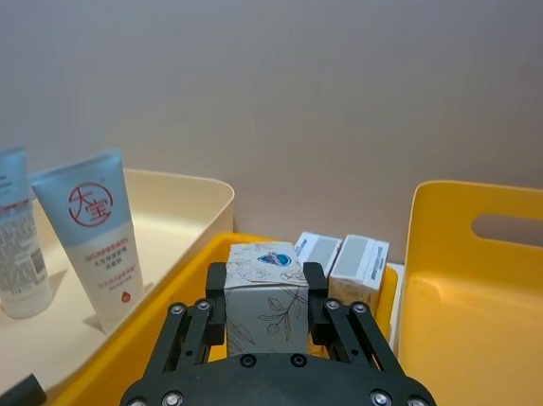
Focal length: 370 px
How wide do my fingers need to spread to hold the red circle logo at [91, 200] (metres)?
0.036 m or so.

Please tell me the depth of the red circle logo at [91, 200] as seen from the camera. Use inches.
The red circle logo at [91, 200] sits about 12.5 in away.

